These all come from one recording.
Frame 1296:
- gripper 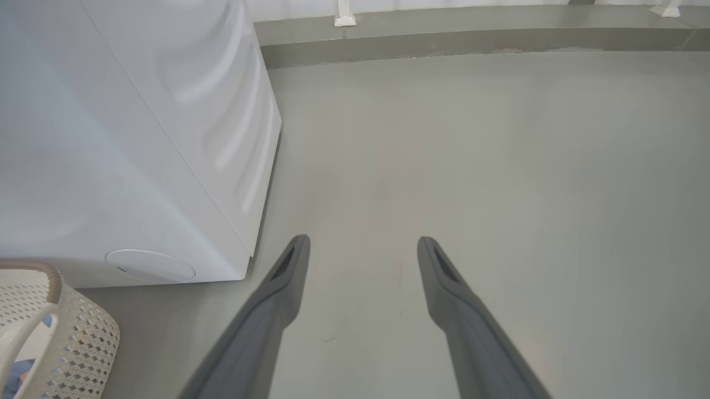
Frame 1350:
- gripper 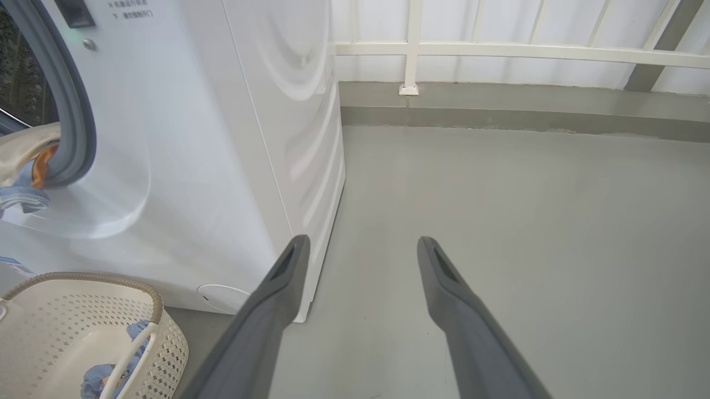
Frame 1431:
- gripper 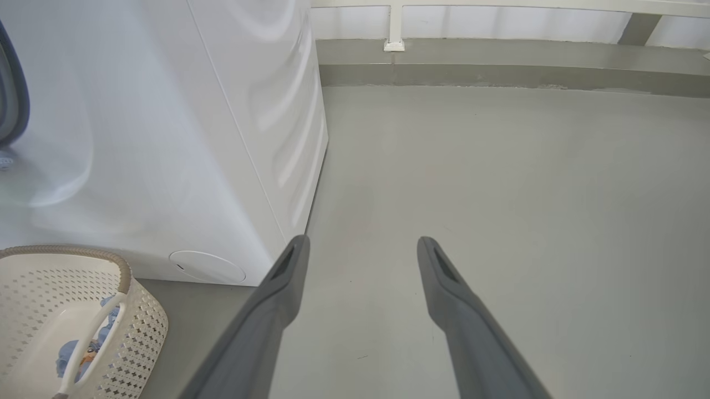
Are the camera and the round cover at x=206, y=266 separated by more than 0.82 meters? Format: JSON {"estimate": false}
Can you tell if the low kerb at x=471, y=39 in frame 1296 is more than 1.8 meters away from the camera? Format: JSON {"estimate": false}
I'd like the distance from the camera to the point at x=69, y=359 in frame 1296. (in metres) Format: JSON {"estimate_m": 0.277}
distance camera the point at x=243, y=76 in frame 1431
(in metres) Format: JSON {"estimate_m": 0.259}
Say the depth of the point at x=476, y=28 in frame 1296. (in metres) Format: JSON {"estimate_m": 0.771}
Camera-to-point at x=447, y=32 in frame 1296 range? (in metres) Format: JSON {"estimate_m": 0.764}
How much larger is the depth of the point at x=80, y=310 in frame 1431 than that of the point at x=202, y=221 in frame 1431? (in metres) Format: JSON {"estimate_m": 0.136}
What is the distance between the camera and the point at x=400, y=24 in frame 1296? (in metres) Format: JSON {"estimate_m": 0.811}
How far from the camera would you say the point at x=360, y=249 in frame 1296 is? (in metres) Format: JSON {"estimate_m": 0.430}
